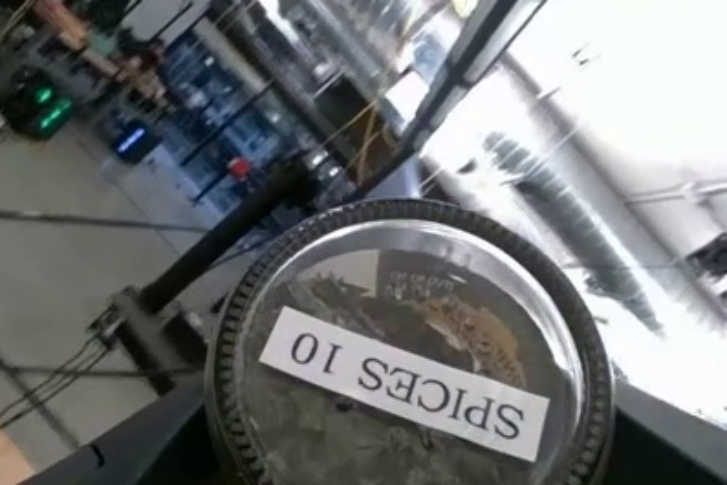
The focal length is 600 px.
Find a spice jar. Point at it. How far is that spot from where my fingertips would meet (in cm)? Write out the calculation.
Where the fingertips would meet: at (387, 386), depth ≈ 11.0 cm
Spice jar: at (405, 383), depth ≈ 8.3 cm
Forward = object depth - fingertip depth = 8.3 - 11.0 = -2.7 cm
Right of the fingertips ≈ 0.0 cm
Down from the fingertips ≈ -0.5 cm
Straight-line distance = √(forward² + right² + down²) = √((-2.7)² + 0.0² + (-0.5)²) = 2.7 cm
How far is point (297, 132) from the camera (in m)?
5.337
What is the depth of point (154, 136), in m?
5.478
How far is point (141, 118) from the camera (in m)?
5.451
